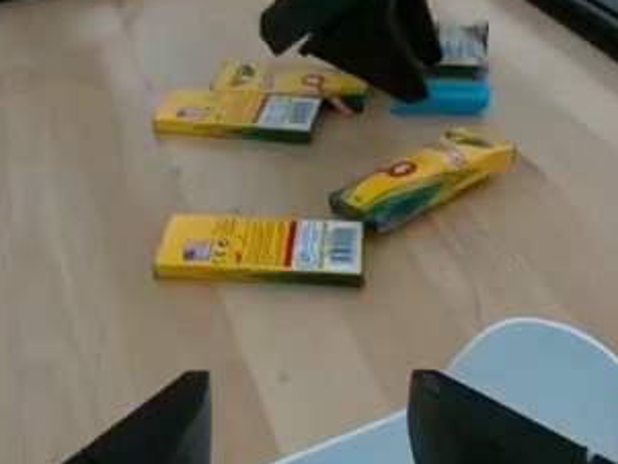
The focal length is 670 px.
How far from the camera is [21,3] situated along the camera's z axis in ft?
1.840

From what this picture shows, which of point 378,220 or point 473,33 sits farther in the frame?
point 473,33

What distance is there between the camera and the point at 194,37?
1.654ft

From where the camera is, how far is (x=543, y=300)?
302 mm

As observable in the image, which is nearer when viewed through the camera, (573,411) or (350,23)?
(573,411)

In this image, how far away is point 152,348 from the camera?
0.279 meters

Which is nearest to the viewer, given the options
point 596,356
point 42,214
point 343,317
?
point 596,356

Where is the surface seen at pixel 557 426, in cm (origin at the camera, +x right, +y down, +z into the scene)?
(7.0, 5.6, 19.2)

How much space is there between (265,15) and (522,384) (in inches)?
8.54

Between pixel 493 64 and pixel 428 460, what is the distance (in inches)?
16.14

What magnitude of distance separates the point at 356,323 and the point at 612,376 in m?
0.129

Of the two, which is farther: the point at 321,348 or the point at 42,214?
the point at 42,214

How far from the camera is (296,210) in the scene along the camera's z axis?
34.9 centimetres

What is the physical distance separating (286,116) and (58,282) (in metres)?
0.167

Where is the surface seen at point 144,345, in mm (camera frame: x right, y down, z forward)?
(-72, 50, 280)

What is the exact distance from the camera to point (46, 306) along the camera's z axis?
0.976 ft

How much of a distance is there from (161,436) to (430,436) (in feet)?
0.132

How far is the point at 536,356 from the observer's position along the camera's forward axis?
0.611ft

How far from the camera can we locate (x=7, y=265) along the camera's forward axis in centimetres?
31.8

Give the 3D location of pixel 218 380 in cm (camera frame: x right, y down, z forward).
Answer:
(-3.7, 6.1, 26.6)

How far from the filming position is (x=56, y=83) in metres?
0.457

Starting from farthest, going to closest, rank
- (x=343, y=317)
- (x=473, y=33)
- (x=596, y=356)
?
1. (x=473, y=33)
2. (x=343, y=317)
3. (x=596, y=356)

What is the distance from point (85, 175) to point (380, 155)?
169 millimetres
